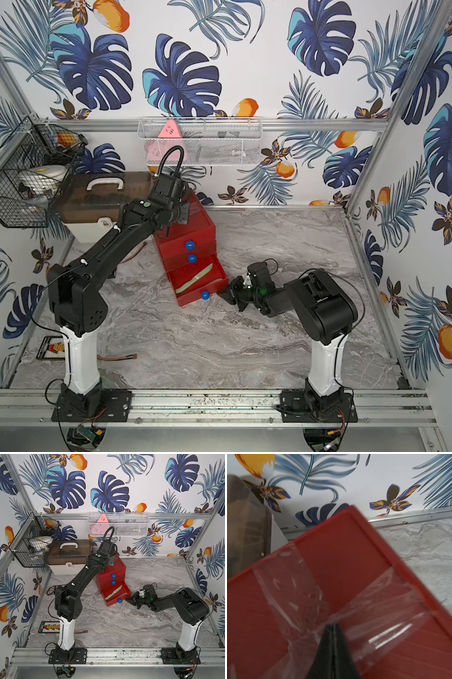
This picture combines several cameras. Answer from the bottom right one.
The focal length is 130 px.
- From where the camera stands, is point (411, 463) or point (437, 578) closer?
- point (411, 463)
- ok so point (305, 527) and point (288, 468), which one is further away from the camera in this shot
- point (305, 527)
- Need depth of point (356, 483) from the camera.
- 28.7 cm
- Camera distance of point (440, 482)?
- 32.1 cm
